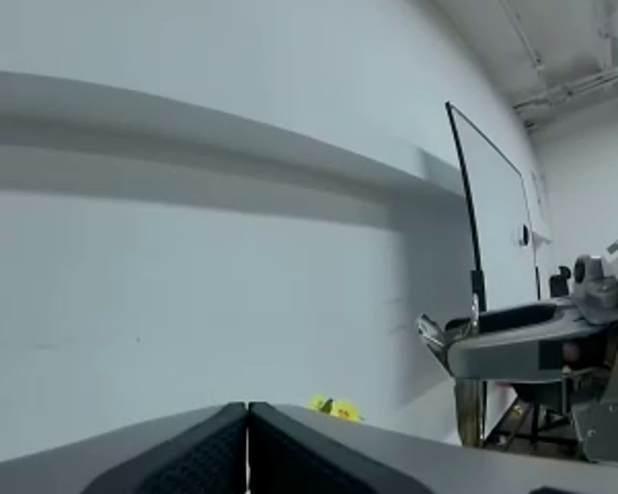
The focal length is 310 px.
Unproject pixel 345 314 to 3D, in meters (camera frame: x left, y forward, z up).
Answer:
(-0.119, 0.976, -0.213)

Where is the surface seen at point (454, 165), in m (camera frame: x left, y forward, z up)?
(-0.729, 1.489, 0.398)

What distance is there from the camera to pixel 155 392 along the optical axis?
0.543 metres

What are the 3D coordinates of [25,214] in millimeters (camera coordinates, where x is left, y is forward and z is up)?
(516, 420, 62)

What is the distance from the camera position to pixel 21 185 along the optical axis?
0.418 metres

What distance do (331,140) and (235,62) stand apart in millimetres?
321

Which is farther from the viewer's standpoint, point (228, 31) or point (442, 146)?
point (442, 146)

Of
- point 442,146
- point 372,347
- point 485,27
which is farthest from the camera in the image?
point 485,27

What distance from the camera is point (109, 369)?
49.0 cm

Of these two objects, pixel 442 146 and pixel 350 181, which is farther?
pixel 442 146

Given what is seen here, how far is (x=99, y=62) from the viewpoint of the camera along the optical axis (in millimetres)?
414

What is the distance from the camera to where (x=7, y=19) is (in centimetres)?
29.5

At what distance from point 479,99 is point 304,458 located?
2.983 metres

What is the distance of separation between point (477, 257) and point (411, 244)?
356 mm

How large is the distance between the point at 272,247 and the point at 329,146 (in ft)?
1.031

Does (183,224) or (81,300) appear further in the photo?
(183,224)

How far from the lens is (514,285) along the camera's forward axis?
134.0 cm

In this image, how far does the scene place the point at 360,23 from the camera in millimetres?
1147

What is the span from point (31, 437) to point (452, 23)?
389.8cm

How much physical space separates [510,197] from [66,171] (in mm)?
1911

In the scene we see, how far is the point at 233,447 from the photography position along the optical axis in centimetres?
9.3

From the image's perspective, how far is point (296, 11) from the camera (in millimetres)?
850

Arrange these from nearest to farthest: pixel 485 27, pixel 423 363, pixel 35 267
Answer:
pixel 35 267, pixel 423 363, pixel 485 27
